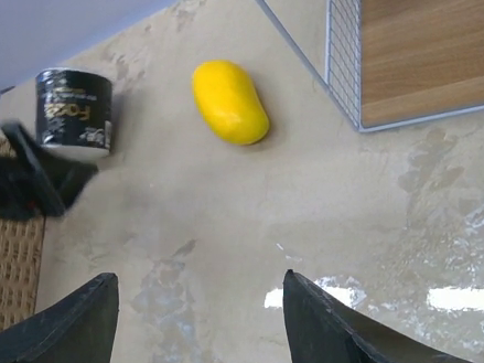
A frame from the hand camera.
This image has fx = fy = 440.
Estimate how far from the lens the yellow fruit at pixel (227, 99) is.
~445 mm
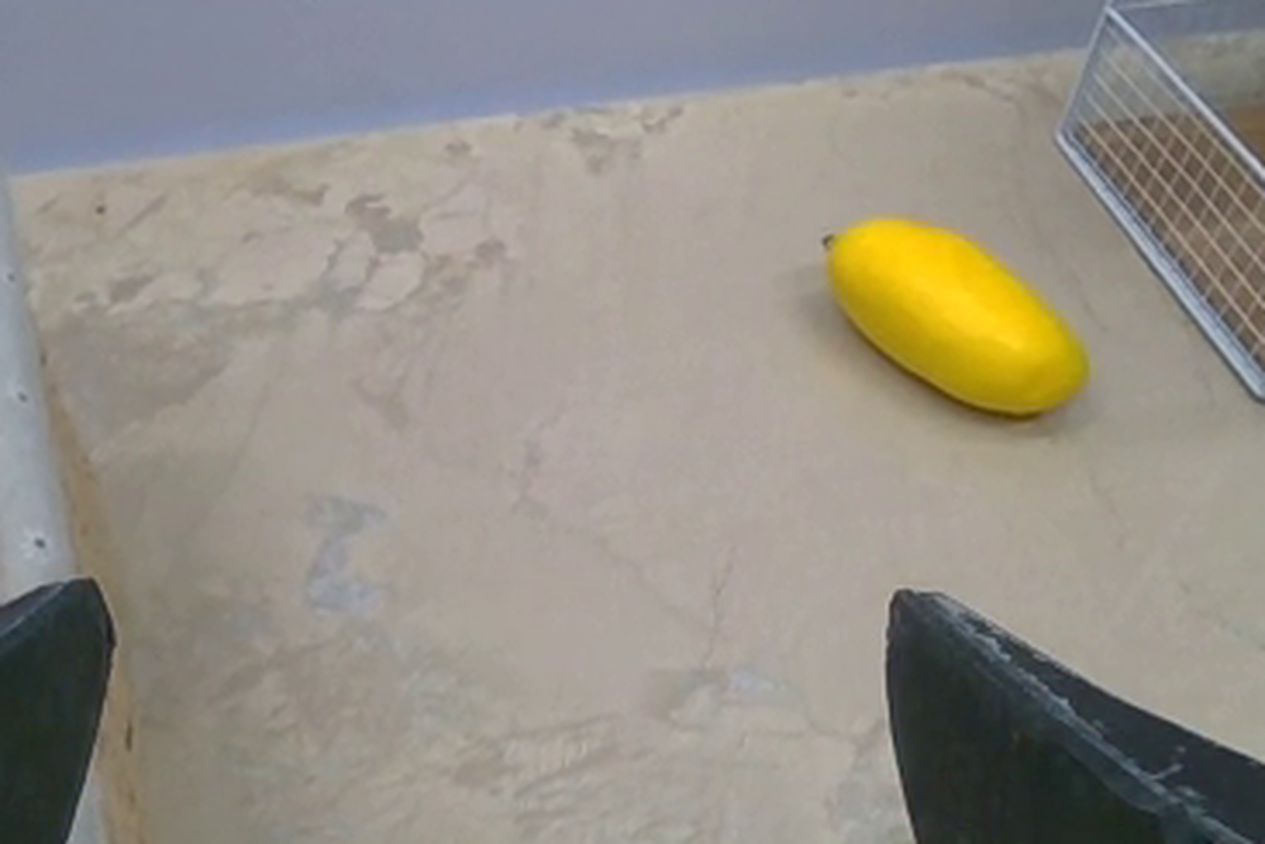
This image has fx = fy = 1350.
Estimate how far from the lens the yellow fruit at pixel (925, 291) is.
~566 mm
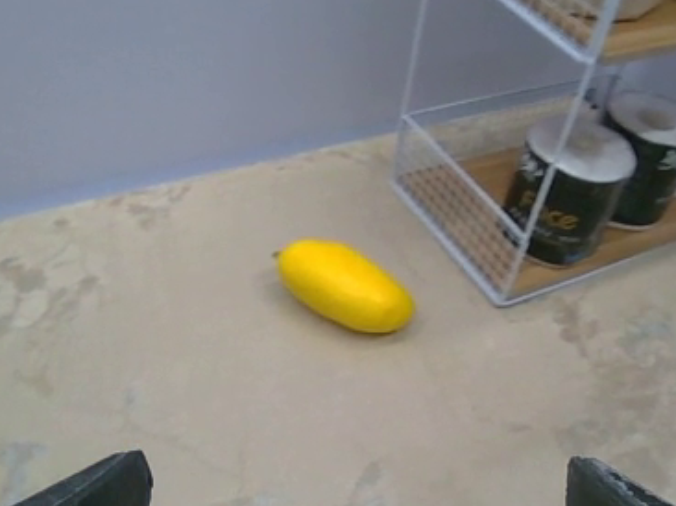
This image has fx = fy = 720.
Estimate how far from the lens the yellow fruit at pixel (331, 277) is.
~581 mm
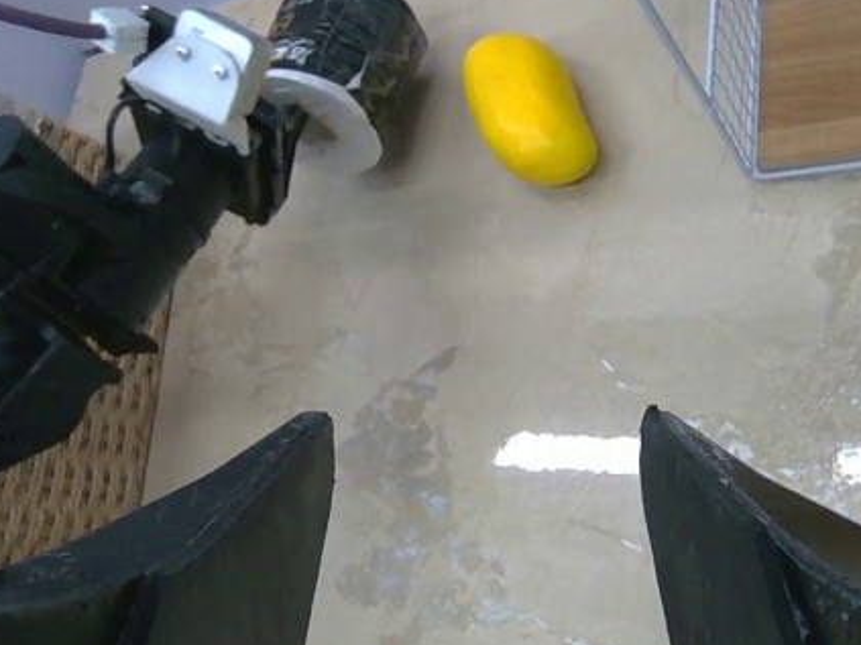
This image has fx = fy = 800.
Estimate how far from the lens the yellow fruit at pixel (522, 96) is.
~474 mm
